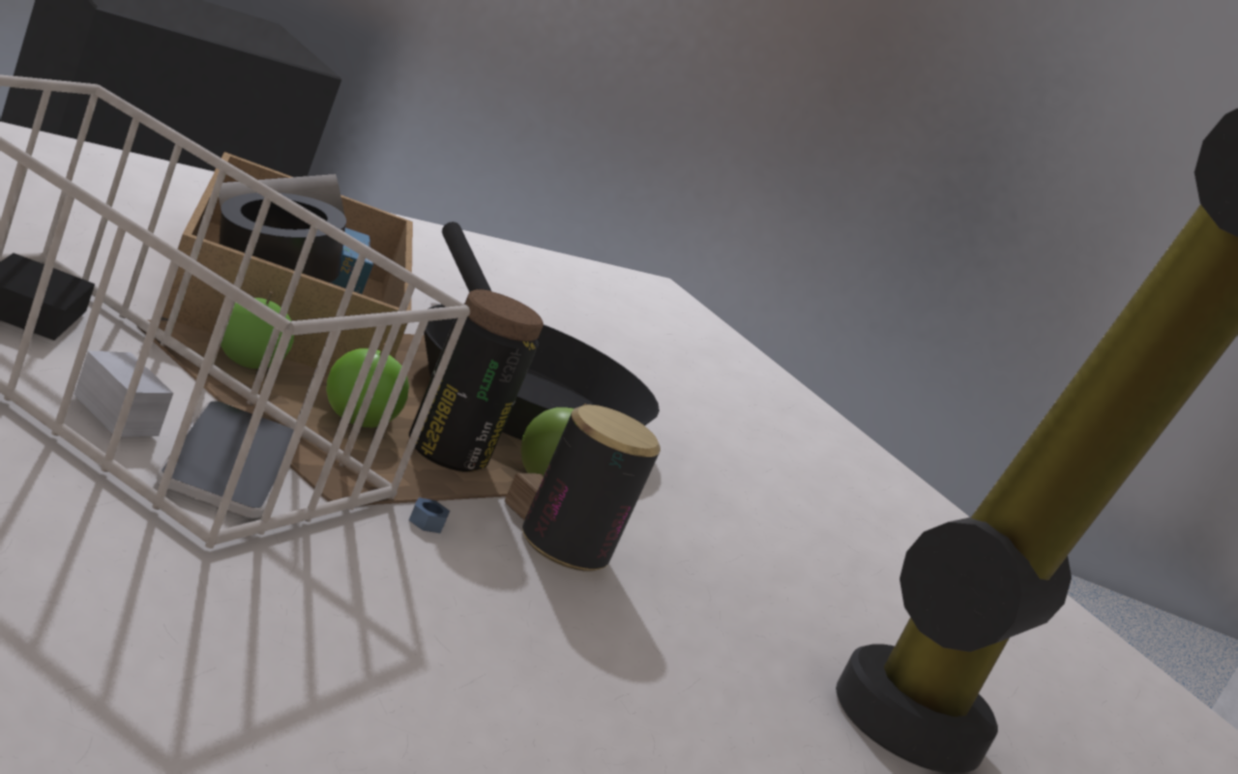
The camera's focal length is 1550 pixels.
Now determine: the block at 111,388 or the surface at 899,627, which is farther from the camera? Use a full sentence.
Of the block at 111,388 and the surface at 899,627, the one farther from the camera is the surface at 899,627.

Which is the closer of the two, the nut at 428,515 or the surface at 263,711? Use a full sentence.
Between the nut at 428,515 and the surface at 263,711, the one more in the foreground is the surface at 263,711.

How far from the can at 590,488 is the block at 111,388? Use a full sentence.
Between the block at 111,388 and the can at 590,488, the distance is 34.9cm.

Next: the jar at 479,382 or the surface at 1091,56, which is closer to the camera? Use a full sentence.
Looking at the jar at 479,382 and the surface at 1091,56, what sits nearer the lens is the jar at 479,382.

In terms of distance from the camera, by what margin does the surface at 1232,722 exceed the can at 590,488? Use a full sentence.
Compared with the can at 590,488, the surface at 1232,722 is farther from the lens by 243.0cm.

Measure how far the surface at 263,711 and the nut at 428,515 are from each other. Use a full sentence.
The estimated distance from the nut at 428,515 to the surface at 263,711 is 29.9cm.

